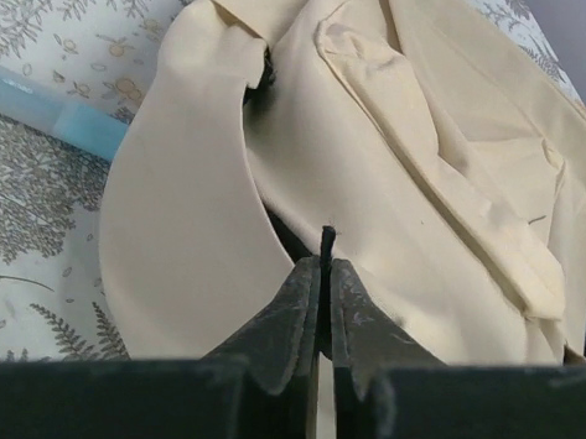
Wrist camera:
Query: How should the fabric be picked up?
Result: Pinch a raised fold gently.
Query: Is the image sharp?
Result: Not very; it's slightly soft.
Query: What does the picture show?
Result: A dark gripper reaches over crumpled beige fabric on a surface with a plant-patterned covering, with a translucent light blue object at the left.
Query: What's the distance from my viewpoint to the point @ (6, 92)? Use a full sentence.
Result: The point @ (6, 92) lies at roughly 11 inches from the camera.
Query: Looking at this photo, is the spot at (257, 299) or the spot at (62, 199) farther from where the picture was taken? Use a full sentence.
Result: Between the spot at (257, 299) and the spot at (62, 199), the one lying at greater depth is the spot at (62, 199).
